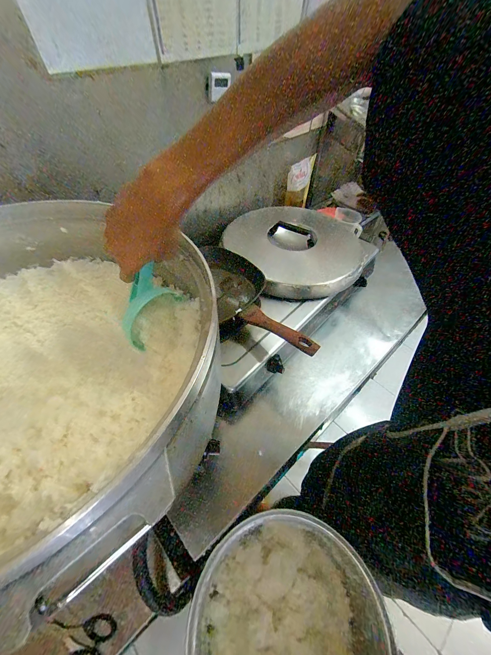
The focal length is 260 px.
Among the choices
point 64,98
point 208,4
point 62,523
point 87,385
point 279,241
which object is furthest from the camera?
point 279,241

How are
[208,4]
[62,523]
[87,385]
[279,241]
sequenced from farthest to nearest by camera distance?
[279,241] → [208,4] → [87,385] → [62,523]

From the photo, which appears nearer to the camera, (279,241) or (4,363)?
(4,363)

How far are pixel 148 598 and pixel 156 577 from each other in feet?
0.082

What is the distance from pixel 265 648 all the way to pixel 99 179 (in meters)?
1.017

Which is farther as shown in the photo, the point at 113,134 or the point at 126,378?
the point at 113,134

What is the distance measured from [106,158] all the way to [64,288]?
12.26 inches

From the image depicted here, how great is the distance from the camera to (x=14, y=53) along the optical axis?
0.403 meters

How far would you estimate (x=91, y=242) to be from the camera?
0.457 m

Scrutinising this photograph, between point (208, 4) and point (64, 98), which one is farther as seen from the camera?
point (208, 4)

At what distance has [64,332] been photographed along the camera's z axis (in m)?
0.453

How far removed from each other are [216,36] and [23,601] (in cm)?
88.5

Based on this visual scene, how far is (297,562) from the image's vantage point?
23.47 inches

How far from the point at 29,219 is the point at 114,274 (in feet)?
0.465

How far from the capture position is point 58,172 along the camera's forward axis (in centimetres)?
52.4

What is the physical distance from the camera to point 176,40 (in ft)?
1.722

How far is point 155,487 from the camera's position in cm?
20.3

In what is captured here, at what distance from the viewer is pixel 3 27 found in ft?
1.255

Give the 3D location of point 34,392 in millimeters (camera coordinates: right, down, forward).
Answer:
(-315, 97, 389)

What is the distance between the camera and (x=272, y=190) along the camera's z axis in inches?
37.58

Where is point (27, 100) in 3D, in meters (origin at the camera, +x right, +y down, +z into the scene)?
(-0.369, -0.385, 0.443)

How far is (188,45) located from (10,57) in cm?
32.4

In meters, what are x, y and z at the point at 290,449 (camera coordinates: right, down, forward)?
(0.100, 0.271, 0.579)
